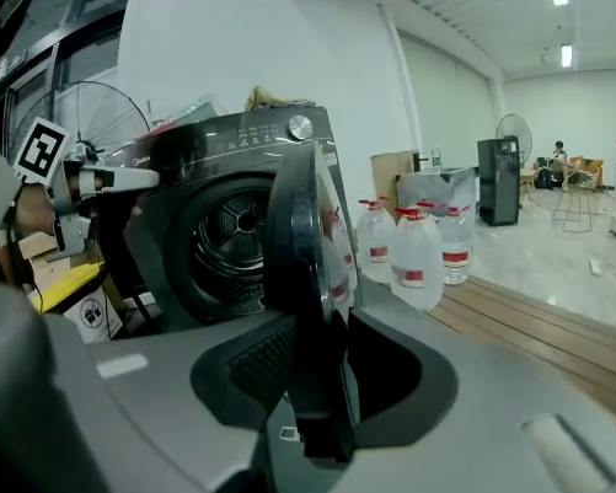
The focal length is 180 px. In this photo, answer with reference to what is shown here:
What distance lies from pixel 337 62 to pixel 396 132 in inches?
30.60

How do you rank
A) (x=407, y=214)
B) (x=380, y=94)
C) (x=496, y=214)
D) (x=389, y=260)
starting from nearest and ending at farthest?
(x=407, y=214), (x=389, y=260), (x=380, y=94), (x=496, y=214)

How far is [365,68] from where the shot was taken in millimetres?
1067

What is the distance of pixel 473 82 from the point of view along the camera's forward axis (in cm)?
175.0

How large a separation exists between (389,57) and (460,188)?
4.564 feet

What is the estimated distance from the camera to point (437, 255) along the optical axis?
720mm

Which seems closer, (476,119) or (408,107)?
(408,107)

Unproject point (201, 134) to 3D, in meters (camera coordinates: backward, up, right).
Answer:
(-0.338, 0.235, -0.241)

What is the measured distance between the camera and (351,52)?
0.985 meters

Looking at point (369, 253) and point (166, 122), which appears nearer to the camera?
point (166, 122)

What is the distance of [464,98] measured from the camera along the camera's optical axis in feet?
5.740

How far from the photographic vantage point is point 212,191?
0.384 meters

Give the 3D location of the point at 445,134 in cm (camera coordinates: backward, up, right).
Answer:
(-176.9, 142.9, 178.7)

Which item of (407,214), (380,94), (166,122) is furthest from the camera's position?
(380,94)

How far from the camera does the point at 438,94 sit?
156.0cm

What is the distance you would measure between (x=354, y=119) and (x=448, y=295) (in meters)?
1.372

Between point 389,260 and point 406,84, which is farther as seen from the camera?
point 406,84

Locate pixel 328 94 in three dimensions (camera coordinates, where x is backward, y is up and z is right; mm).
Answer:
(-1055, 1076, 127)

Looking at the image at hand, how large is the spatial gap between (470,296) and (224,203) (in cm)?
126.0

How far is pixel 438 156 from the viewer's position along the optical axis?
983 millimetres

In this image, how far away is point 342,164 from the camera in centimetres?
124.8

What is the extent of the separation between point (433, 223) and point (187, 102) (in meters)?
1.484

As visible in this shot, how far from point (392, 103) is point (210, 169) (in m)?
1.690
